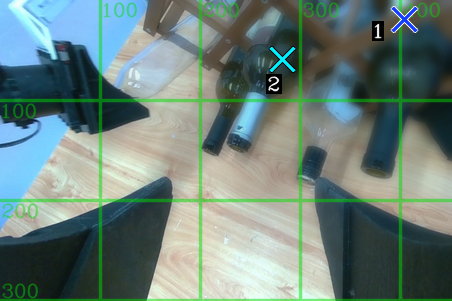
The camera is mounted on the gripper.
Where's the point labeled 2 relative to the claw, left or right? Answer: Right
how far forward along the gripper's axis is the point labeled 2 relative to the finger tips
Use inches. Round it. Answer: 8 in
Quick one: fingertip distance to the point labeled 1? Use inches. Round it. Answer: 8 in
